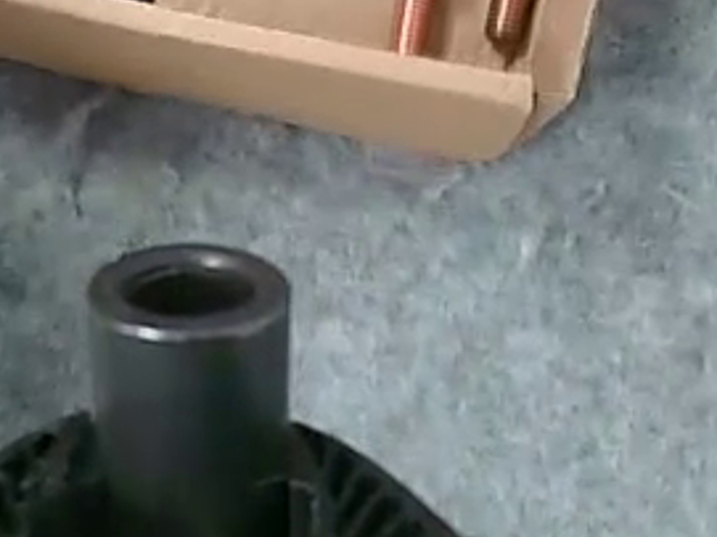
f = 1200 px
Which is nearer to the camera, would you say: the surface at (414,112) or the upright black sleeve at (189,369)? the upright black sleeve at (189,369)
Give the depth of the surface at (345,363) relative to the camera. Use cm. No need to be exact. 31 cm
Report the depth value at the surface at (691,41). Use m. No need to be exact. 0.32 m
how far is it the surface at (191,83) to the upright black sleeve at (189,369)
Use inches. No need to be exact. 7 in
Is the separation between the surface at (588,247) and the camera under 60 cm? yep
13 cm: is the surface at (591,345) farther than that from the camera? yep
